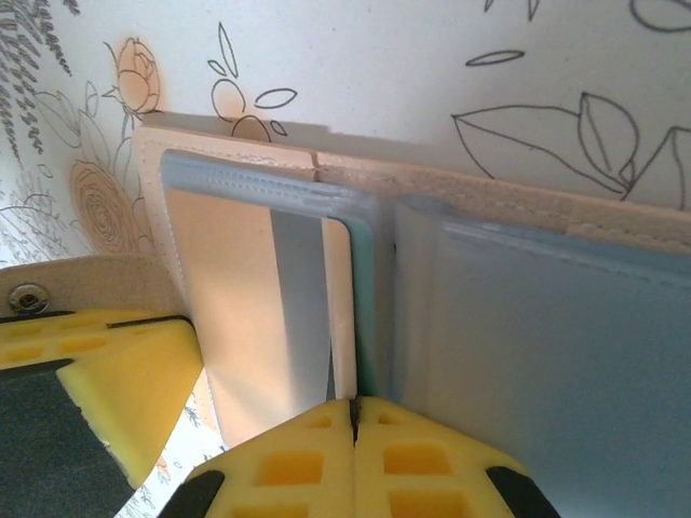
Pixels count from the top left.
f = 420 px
Say the move that gets the fingers lined up with the teal card at column 366, row 313. Measure in cm.
0.2 right, 2.8 up
Say the move that gets the fingers lined up with the pale yellow card at column 342, row 302. Measure in cm.
0.2 left, 2.9 up
